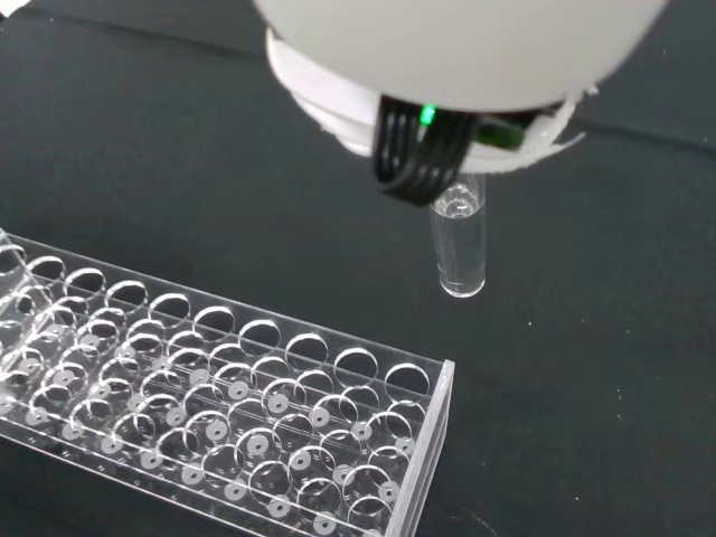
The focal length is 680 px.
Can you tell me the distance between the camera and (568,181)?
1.525ft

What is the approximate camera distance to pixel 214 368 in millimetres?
376

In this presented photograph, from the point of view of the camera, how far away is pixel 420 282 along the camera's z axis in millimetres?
415

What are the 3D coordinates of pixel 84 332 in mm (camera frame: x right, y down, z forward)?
(-157, 36, 391)

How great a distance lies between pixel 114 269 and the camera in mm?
383

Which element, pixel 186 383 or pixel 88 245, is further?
pixel 88 245

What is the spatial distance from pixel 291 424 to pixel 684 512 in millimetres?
195

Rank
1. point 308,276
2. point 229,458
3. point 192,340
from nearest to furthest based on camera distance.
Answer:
1. point 229,458
2. point 192,340
3. point 308,276

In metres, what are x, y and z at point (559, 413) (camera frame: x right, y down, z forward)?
(0.104, 0.076, 0.360)

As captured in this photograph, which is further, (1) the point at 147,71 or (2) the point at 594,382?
(1) the point at 147,71

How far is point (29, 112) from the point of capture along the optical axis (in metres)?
0.528

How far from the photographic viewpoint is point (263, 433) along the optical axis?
354 millimetres

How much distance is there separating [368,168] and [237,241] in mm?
107

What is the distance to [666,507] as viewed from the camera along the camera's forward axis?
1.078 ft

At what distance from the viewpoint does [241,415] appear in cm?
36.0

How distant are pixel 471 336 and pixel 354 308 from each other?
71mm

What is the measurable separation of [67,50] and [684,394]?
529 mm

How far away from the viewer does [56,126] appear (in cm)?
51.5

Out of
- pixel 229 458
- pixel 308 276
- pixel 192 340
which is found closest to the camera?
pixel 229 458

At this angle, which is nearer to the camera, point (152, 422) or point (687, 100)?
point (152, 422)

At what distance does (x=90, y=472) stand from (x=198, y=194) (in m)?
0.198

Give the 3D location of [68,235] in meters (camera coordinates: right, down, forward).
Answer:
(-0.190, -0.022, 0.448)

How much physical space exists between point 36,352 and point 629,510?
32.2cm
